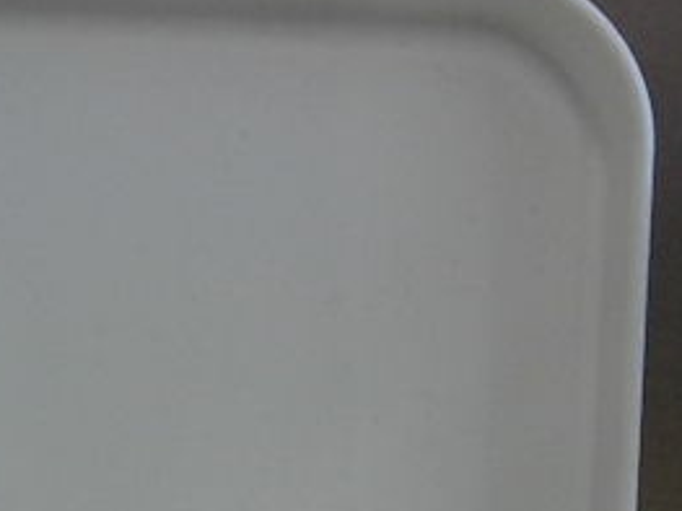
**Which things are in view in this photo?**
A pale, tray-like object with a raised rim and a rounded corner, on a dark brownish surface.

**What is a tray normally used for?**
It is used for holding or carrying items such as food and dishes.

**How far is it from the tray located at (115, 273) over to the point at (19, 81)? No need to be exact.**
0.04 m

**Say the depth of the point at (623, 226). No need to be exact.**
0.22 m

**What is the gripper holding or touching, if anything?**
Nothing that can be seen

